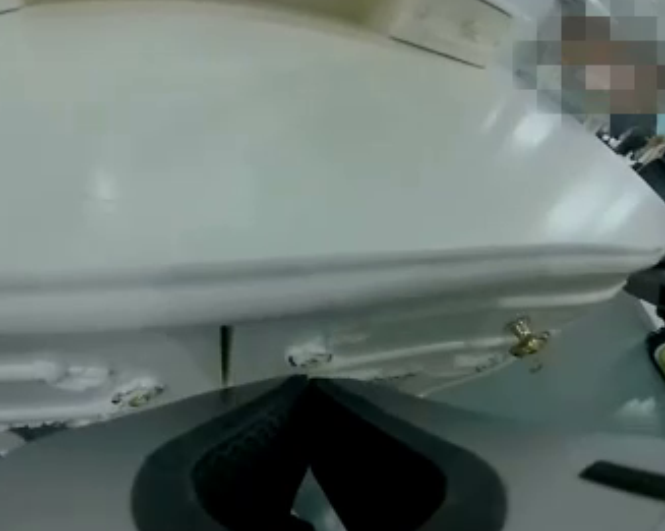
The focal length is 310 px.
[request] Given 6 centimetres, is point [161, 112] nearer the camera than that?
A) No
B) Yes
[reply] A) No
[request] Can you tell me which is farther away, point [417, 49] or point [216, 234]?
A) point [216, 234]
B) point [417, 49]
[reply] B) point [417, 49]
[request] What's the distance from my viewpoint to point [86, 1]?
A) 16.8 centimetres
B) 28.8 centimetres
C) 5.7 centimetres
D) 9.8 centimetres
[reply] A) 16.8 centimetres
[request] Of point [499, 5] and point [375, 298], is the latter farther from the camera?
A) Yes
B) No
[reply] B) No
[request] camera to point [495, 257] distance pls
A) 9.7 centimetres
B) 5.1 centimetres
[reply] A) 9.7 centimetres
